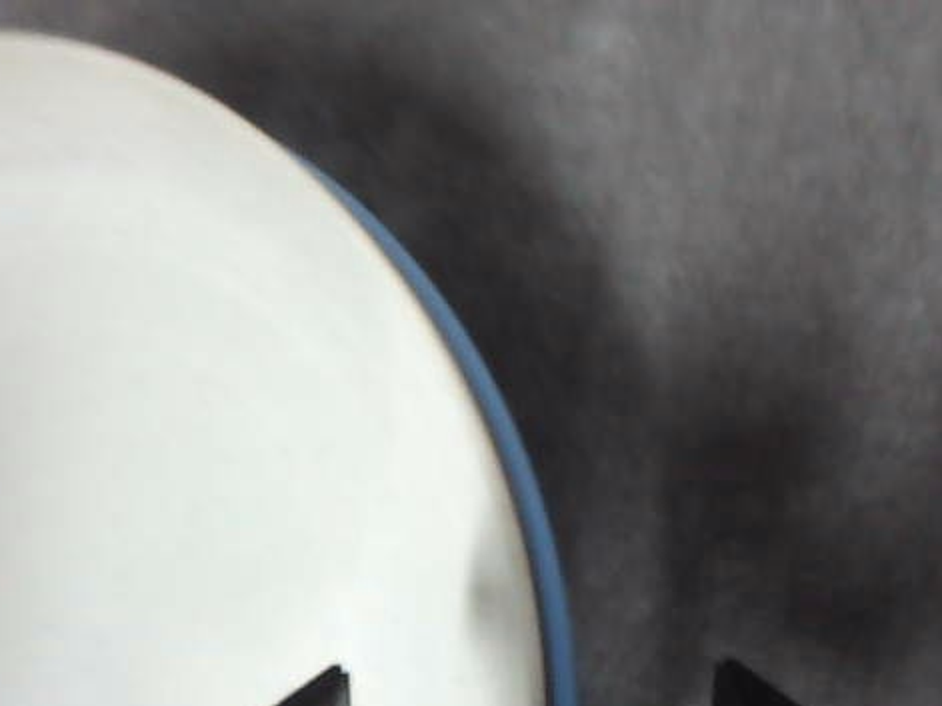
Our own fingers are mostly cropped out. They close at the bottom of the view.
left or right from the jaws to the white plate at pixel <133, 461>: left
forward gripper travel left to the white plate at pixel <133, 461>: 0.052m
